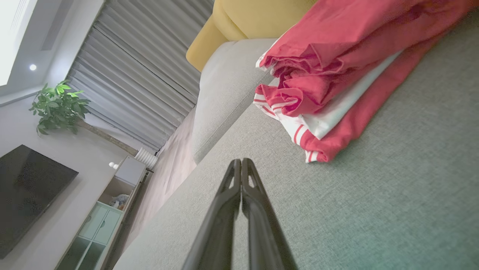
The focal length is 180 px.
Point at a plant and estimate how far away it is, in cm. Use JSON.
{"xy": [58, 105], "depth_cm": 257.0}
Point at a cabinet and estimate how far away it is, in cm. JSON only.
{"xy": [109, 210], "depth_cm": 210.8}
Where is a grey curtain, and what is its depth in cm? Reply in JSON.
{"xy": [131, 75], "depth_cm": 330.4}
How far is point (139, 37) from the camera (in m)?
3.05
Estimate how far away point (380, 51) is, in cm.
13.8
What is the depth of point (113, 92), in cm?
339.1
